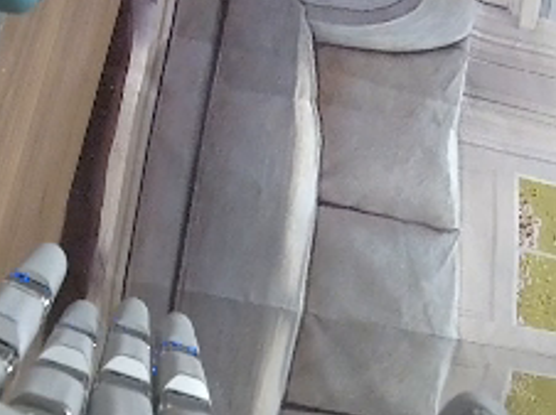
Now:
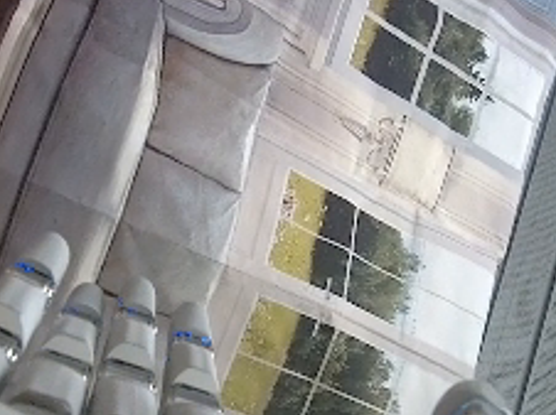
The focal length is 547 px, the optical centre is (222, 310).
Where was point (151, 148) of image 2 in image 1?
[326, 204]
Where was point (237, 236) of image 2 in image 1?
[466, 295]
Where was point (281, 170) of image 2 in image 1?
[506, 182]
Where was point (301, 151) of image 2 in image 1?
[527, 146]
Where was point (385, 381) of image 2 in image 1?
out of view
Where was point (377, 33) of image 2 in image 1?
out of view
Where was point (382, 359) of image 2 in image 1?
out of view
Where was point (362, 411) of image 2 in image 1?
out of view
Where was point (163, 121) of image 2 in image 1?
[334, 163]
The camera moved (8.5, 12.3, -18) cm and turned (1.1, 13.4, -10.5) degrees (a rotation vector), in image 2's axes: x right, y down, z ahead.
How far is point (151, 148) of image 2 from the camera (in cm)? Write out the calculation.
In image 1: (326, 204)
Lens distortion: small, but non-square pixels can throw off triangulation
Estimated depth ≈ 72.8 cm
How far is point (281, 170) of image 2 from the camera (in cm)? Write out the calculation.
In image 1: (506, 182)
Lens distortion: small, but non-square pixels can throw off triangulation
Estimated depth ≈ 80.7 cm
